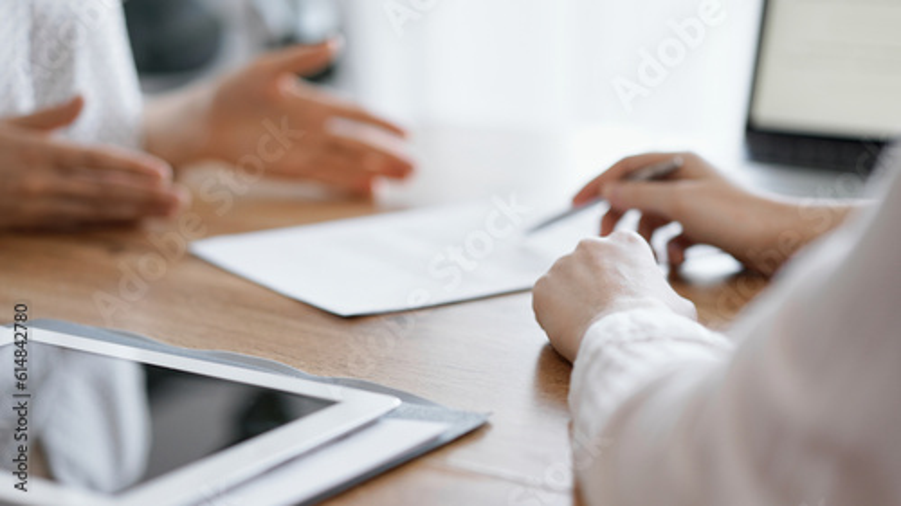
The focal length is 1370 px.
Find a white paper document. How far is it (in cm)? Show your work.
Pixel: (400, 258)
Endpoints: (199, 254), (595, 233)
Apparent size = √((595 − 199)² + (254 − 233)²) = 397 px
Physical size ≈ 28.2 cm
Depth = focal length × physical size / apparent size = 1370 × 28.2 / 397 = 97.3 cm
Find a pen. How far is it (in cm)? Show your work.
Pixel: (629, 177)
Endpoints: (527, 233), (682, 159)
Apparent size = √((682 − 527)² + (233 − 159)²) = 172 px
Physical size ≈ 12.2 cm
Depth = focal length × physical size / apparent size = 1370 × 12.2 / 172 = 97.2 cm
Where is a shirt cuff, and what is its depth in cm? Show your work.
Pixel: (633, 361)
Endpoints: (570, 398), (698, 323)
Apparent size = √((698 − 570)² + (398 − 323)²) = 148 px
Physical size ≈ 7.4 cm
Depth = focal length × physical size / apparent size = 1370 × 7.4 / 148 = 68.5 cm
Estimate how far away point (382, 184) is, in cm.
124.4
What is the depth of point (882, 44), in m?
1.116
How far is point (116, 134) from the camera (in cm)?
127.0
